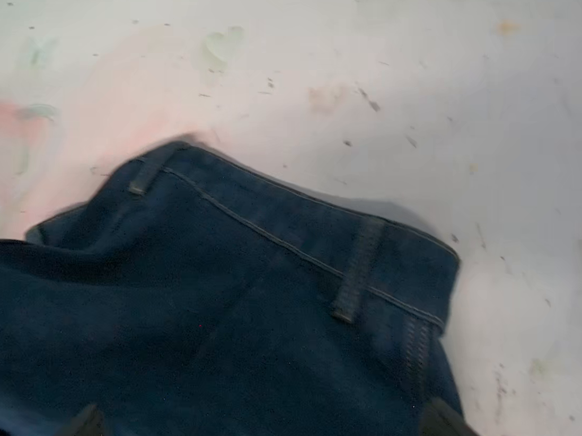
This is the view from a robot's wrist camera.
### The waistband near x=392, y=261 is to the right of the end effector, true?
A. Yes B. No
A.

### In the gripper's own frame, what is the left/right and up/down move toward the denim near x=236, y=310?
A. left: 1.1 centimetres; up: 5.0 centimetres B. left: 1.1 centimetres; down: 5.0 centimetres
B.

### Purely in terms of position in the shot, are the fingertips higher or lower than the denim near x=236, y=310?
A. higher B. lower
B.

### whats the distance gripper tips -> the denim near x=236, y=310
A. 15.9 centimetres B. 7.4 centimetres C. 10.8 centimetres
C.

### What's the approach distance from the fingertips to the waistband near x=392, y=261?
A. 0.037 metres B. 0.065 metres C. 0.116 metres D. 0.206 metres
C.

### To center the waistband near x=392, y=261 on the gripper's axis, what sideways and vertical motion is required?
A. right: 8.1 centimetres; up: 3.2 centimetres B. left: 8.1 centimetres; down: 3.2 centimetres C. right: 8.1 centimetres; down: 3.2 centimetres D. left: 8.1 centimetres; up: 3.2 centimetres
C.

